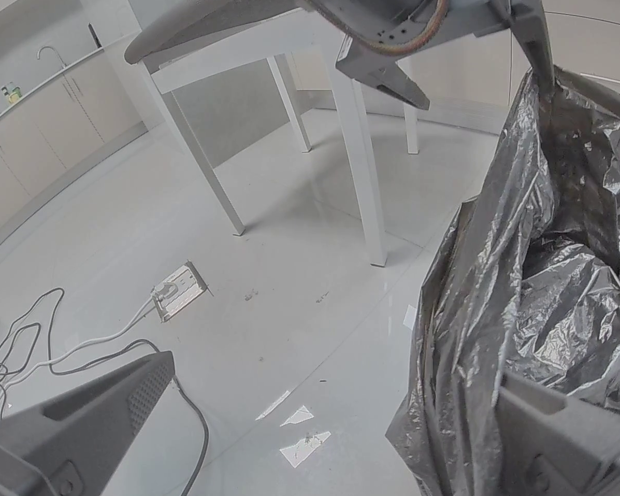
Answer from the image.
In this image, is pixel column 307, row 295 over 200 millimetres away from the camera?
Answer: Yep
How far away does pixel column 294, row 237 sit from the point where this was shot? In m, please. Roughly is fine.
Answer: 0.56 metres
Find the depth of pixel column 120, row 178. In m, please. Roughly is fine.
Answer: 1.23 metres
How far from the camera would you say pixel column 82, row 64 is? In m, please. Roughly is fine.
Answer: 1.27 metres
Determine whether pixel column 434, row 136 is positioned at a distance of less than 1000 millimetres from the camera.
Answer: Yep
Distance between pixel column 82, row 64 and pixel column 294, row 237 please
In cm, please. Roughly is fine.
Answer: 219 centimetres
